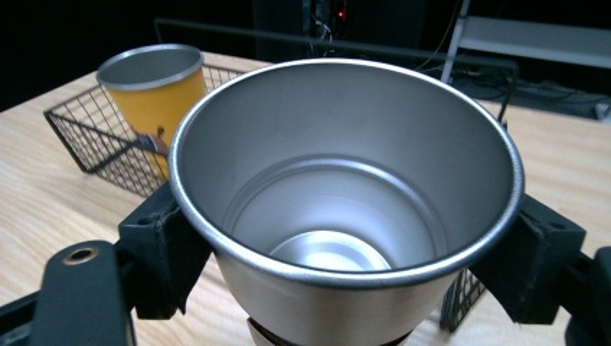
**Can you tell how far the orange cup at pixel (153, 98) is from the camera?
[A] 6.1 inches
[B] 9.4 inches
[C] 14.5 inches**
[B] 9.4 inches

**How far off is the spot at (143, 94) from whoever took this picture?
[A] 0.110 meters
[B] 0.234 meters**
[B] 0.234 meters

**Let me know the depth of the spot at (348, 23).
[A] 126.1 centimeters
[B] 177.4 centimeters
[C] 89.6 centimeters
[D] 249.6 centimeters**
[B] 177.4 centimeters

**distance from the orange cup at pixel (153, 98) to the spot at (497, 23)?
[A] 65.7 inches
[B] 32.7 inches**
[A] 65.7 inches

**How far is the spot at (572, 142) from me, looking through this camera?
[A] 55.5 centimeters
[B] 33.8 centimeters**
[B] 33.8 centimeters

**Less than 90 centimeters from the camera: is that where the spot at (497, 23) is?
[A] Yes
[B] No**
[B] No

